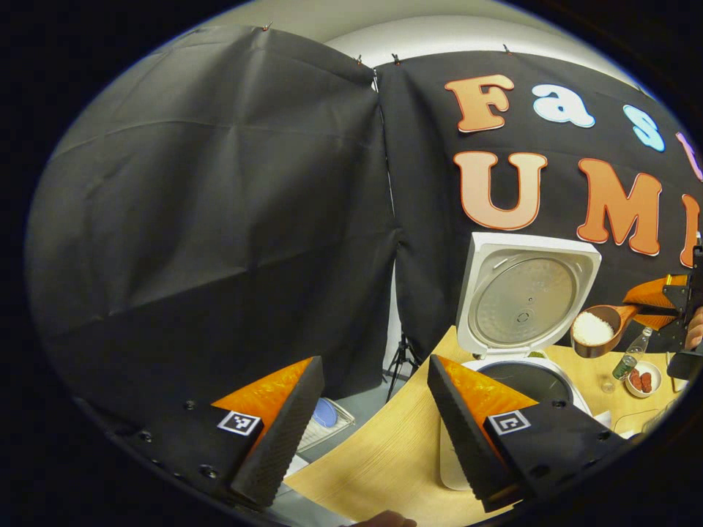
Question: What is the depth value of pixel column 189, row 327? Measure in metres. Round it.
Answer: 0.43 m.

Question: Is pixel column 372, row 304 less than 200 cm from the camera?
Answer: Yes.

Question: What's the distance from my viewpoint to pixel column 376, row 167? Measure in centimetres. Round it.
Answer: 90 cm.

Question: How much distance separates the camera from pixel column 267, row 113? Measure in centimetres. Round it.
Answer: 50 cm.

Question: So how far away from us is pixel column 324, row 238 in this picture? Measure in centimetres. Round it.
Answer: 73 cm.

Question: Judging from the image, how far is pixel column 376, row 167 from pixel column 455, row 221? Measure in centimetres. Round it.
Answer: 41 cm.

